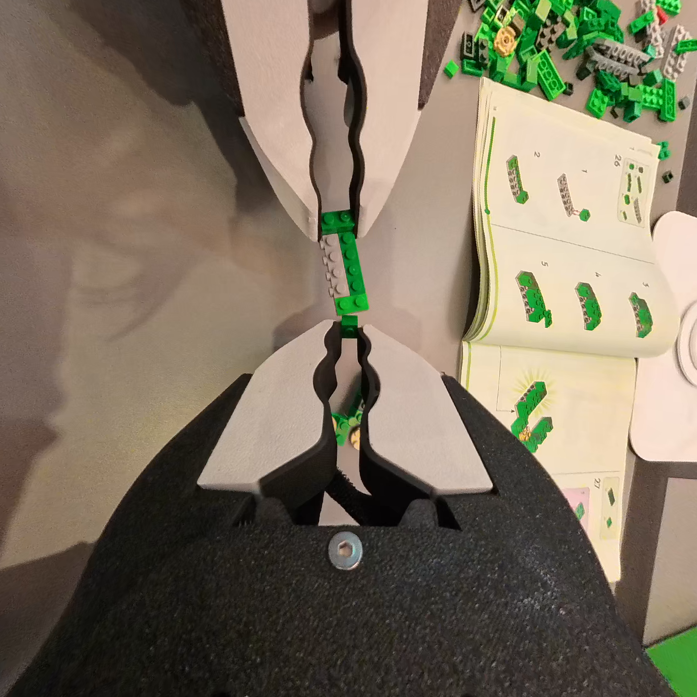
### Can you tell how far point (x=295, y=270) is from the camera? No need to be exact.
roughly 18 cm

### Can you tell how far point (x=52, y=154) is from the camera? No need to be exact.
roughly 15 cm

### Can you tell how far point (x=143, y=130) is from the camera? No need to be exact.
roughly 16 cm

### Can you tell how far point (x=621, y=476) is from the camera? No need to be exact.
roughly 26 cm

